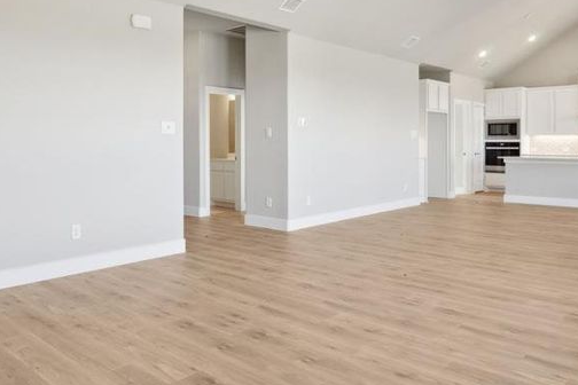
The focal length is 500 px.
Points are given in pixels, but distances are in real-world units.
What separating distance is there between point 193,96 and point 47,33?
13.4ft

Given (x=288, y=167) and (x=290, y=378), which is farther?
(x=288, y=167)

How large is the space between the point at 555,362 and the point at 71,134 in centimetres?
402

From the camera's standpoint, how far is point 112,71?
468 centimetres

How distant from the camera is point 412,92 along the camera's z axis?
31.8 ft

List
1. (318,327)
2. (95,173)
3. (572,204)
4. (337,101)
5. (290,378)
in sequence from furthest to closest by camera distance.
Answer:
1. (572,204)
2. (337,101)
3. (95,173)
4. (318,327)
5. (290,378)

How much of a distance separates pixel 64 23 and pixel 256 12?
2.44 meters

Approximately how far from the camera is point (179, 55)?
5.31 metres

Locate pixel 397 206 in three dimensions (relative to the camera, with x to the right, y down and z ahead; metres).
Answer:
(1.95, 0.22, 9.49)

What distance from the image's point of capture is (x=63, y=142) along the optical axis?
4.36 m

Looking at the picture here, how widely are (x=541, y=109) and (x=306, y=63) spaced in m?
7.57

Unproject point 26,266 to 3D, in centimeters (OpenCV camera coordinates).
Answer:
(-229, 64, 420)

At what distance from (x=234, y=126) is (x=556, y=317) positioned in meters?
7.05

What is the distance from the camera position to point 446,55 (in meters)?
9.90

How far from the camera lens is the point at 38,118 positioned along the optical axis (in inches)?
164

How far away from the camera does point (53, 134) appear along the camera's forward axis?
428cm

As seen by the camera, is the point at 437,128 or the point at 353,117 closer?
the point at 353,117

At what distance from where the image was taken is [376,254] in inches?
221

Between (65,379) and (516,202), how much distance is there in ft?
32.0

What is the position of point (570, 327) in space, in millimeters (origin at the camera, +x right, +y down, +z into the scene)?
(1824, 862, 3581)

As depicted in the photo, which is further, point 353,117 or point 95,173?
point 353,117

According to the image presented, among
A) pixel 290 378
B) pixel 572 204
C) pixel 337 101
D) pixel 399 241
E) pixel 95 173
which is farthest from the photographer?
pixel 572 204

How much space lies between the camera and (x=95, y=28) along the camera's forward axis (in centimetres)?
449
